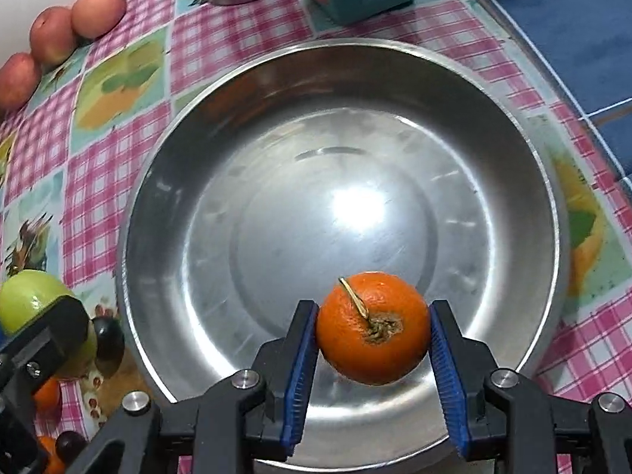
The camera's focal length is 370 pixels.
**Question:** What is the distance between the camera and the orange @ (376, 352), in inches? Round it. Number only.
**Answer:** 4

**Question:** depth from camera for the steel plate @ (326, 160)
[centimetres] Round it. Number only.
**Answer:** 21

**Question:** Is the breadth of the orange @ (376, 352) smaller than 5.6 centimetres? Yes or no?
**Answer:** Yes

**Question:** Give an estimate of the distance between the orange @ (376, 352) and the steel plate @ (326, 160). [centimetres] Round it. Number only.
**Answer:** 14

